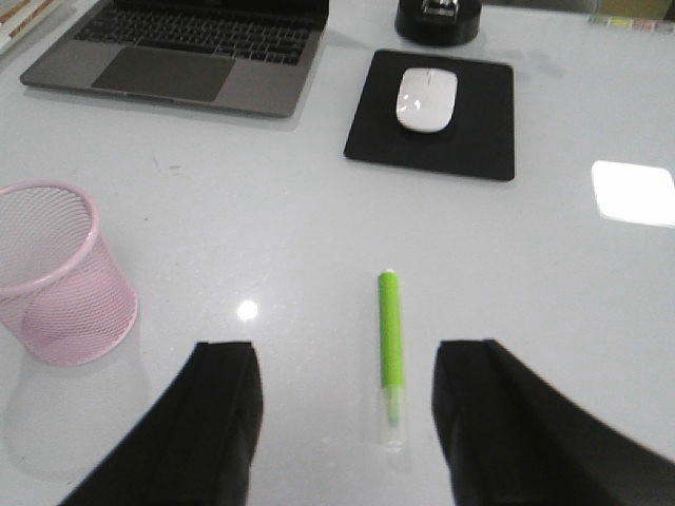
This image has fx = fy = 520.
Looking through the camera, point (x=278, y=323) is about 38.9 centimetres away.
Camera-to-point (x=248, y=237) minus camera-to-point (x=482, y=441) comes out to 35.9 centimetres.
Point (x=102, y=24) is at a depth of 64.1 centimetres.
